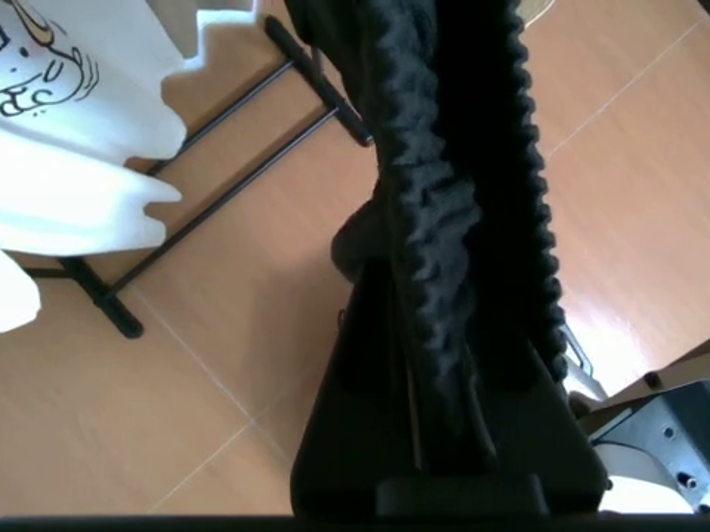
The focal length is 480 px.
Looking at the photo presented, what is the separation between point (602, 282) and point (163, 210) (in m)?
1.141

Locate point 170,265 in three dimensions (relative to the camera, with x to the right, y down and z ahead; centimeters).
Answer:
(-45.3, -0.3, 123.4)

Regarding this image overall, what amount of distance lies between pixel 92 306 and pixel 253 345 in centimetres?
40.5

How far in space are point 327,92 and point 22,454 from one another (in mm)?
1160

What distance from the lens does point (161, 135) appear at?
33.50 inches

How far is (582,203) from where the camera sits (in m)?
1.253

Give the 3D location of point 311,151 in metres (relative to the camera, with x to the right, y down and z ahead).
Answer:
(-0.107, -0.292, 1.242)

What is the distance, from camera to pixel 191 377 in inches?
48.57

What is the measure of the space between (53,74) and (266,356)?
0.819 meters

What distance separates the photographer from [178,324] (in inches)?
48.63

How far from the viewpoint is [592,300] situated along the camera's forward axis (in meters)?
1.246

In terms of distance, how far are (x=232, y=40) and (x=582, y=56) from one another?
916 millimetres

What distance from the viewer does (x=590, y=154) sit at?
1.258 m

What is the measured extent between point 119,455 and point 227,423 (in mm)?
273

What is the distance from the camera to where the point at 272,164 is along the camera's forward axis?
1234 mm

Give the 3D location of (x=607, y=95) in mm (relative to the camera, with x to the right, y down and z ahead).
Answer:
(680, -461, 1263)

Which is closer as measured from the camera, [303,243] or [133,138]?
[133,138]

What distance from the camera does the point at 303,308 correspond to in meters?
1.238

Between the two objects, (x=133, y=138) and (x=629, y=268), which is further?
(x=629, y=268)

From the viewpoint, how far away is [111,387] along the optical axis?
1231mm

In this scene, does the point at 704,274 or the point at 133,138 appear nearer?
the point at 133,138
